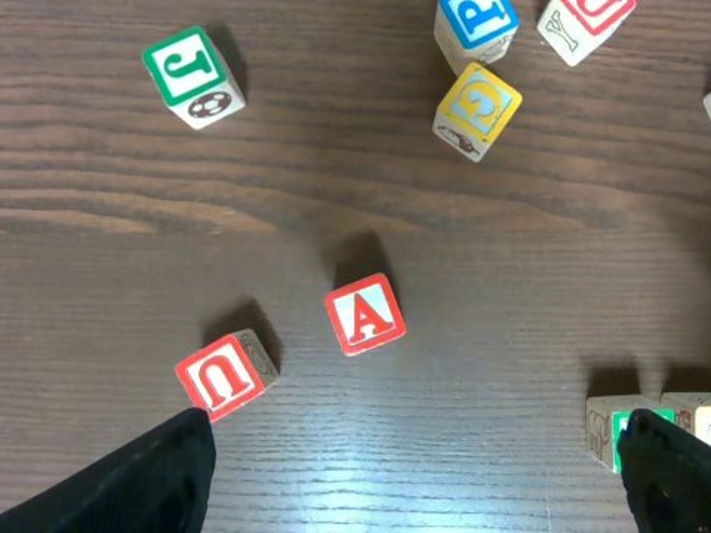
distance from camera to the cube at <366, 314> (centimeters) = 21.6
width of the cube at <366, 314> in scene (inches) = 1.2
